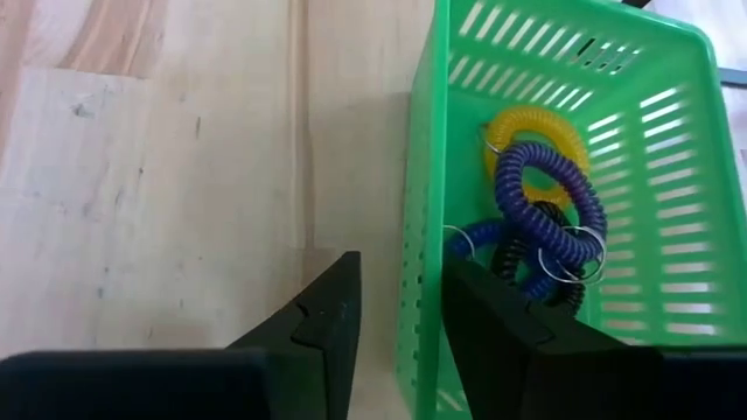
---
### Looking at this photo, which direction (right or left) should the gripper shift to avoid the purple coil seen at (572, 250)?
left

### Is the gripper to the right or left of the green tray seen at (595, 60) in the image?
left

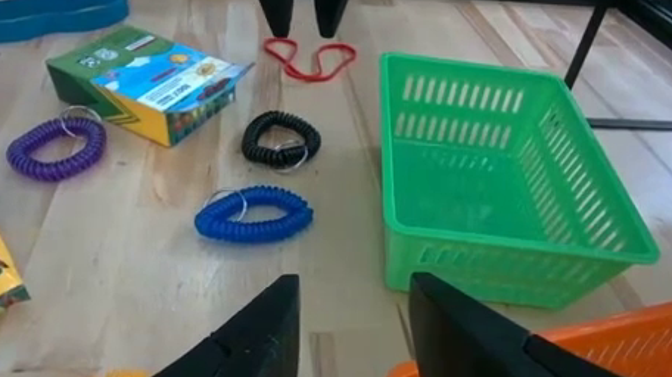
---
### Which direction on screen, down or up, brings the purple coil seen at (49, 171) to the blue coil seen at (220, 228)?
down

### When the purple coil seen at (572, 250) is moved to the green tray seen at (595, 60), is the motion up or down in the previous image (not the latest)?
up

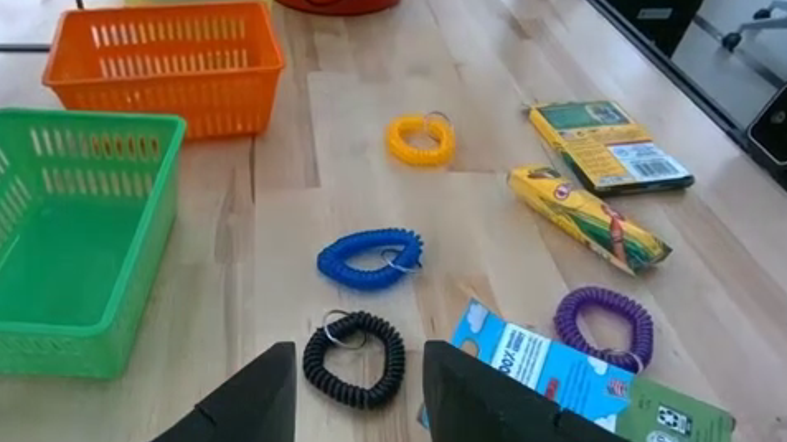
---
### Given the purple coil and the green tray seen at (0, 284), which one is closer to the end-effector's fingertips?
purple coil

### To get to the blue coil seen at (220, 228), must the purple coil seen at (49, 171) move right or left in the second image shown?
right

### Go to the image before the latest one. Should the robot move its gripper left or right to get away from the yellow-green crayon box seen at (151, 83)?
right

